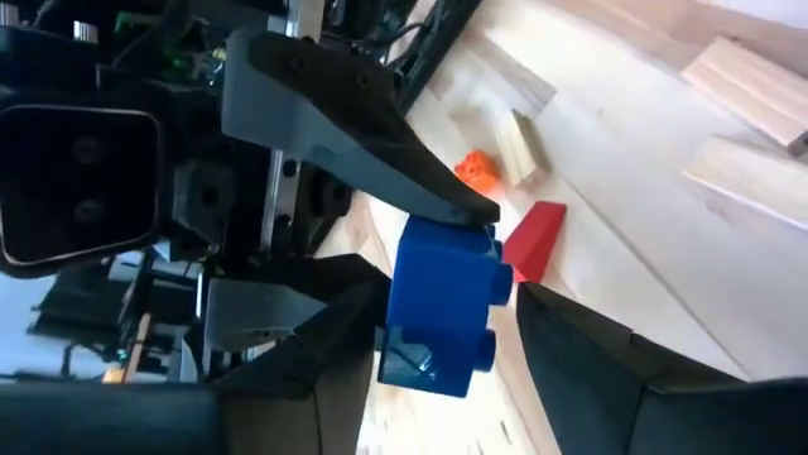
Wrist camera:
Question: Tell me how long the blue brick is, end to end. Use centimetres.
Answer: 3.9 cm.

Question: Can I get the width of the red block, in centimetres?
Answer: 3.0 cm.

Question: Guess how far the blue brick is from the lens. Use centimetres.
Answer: 9.2 cm.

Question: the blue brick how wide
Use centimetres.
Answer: 2.2 cm.

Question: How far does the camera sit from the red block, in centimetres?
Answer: 28.6 cm.

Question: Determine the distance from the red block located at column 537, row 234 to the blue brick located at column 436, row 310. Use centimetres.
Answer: 21.2 cm.

